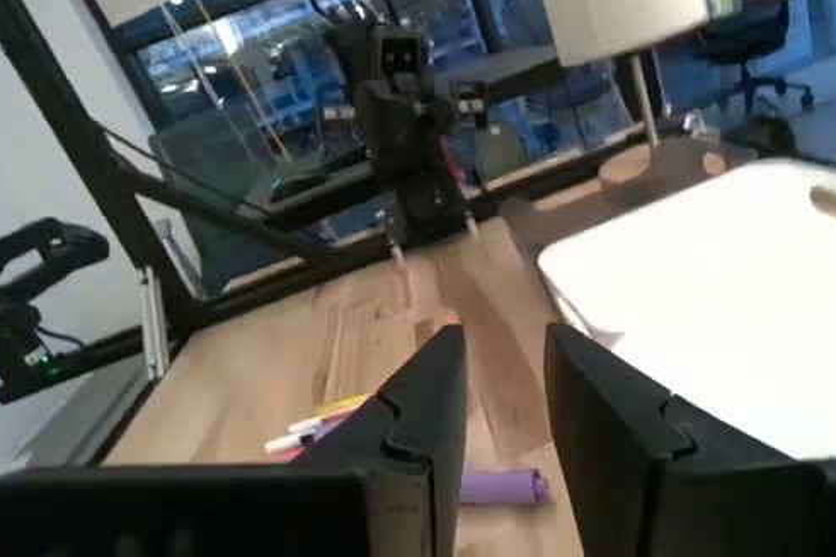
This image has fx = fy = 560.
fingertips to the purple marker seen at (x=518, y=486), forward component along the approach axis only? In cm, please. About 14.1 cm
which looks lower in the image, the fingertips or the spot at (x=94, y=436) The spot at (x=94, y=436)
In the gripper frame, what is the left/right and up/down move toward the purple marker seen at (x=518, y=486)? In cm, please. 2.2 cm right / 17.0 cm down
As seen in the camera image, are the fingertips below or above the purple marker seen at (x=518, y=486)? Above
